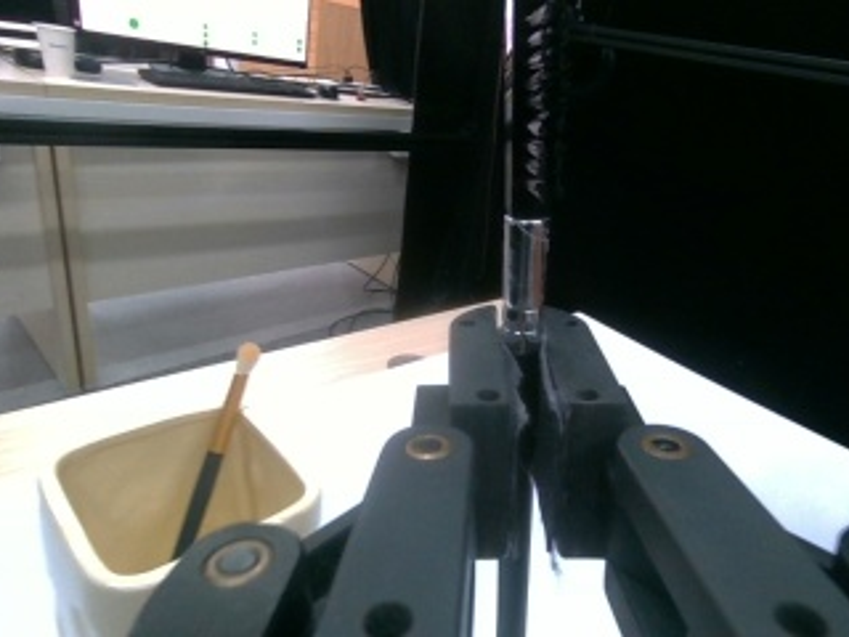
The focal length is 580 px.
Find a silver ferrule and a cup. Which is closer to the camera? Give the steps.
Silver ferrule: at (526, 232), depth ≈ 8.5 cm
Cup: at (54, 35), depth ≈ 118.8 cm
Compare the depths: 8.5 < 118.8
Closer: silver ferrule
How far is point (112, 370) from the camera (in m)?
1.50
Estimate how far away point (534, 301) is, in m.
0.09
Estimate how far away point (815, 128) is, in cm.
103.4
